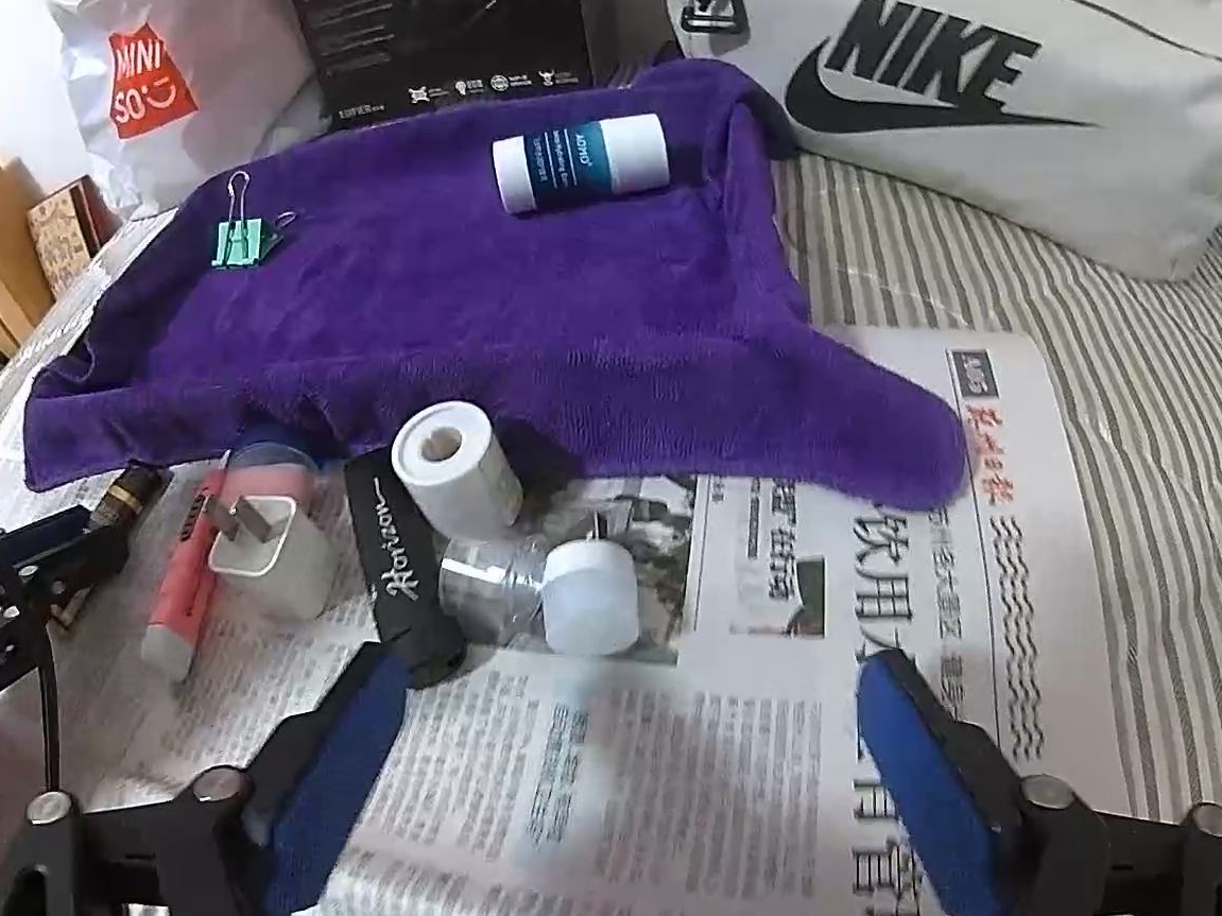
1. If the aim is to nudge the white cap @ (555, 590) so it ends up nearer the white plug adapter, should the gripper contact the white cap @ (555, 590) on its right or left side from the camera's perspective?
right
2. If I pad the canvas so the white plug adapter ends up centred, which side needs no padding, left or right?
right
